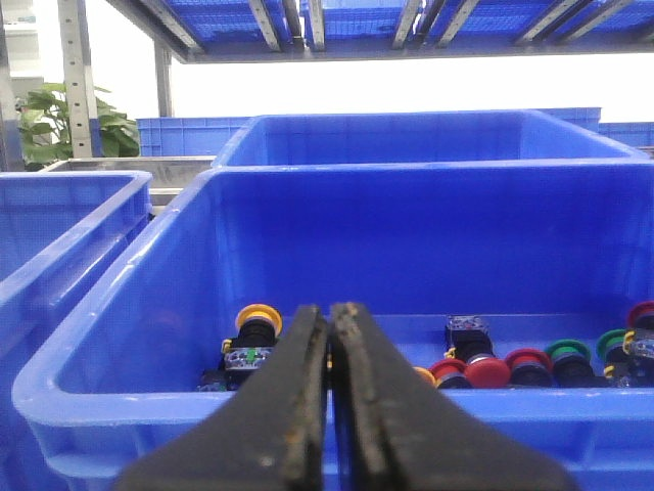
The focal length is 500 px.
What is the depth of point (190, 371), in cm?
37.5
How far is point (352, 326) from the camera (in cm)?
10.3
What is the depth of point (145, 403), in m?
0.182
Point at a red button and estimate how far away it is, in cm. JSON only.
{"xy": [486, 370], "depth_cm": 40.1}
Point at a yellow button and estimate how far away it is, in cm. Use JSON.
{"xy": [257, 319], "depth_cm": 40.7}
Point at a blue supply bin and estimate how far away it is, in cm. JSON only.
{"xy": [134, 338], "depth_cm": 27.8}
